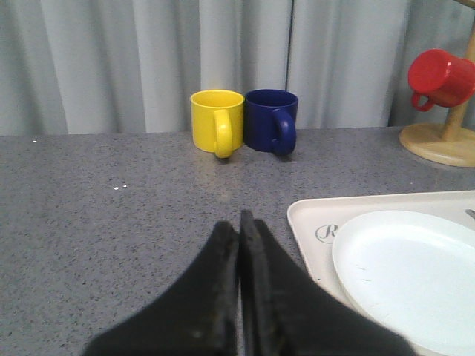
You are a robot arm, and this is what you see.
**If the camera wanted to lean toward the wooden mug stand at (446, 144), which way would it lean, left or right? Format: JSON**
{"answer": "right"}

**Which way would a fan aimed from the blue mug at (269, 107) at the red mug at (442, 77) push the air, right or left as seen by the camera? Format: JSON**
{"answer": "right"}

**From the camera's angle, does the red mug at (442, 77) head right if it's pushed at the yellow mug at (217, 107)? Format: JSON**
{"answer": "no"}

**Pulling the white plate at (404, 263) to centre it in the picture: is the trailing edge its left or right side? Format: JSON**
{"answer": "right"}

**If the wrist turned the camera toward the wooden mug stand at (446, 144), would it be turning right or left? Format: JSON**
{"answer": "right"}

